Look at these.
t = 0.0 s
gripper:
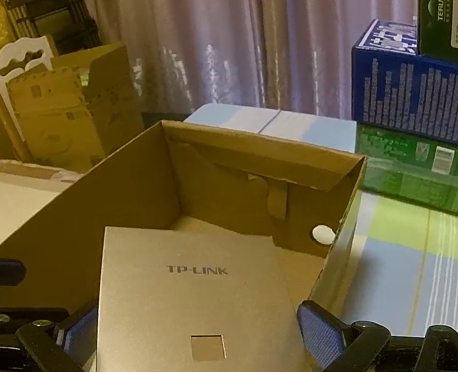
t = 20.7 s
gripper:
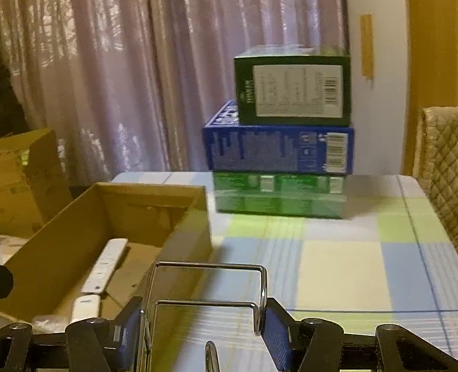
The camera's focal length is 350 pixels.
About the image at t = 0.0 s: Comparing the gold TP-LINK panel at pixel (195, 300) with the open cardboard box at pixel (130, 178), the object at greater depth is the open cardboard box.
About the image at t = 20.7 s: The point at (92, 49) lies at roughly 1637mm from the camera.
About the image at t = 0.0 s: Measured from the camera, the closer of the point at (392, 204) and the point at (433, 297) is the point at (433, 297).
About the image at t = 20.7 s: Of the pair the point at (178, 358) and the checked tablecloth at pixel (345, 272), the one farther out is the checked tablecloth at pixel (345, 272).
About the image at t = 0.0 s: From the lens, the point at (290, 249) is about 364mm away.
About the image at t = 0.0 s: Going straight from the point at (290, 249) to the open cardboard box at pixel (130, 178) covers 181mm.
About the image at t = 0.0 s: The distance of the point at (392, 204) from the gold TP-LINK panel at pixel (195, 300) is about 364mm.
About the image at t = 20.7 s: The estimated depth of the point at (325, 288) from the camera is 511mm.
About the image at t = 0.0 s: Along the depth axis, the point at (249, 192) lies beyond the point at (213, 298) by 223mm.
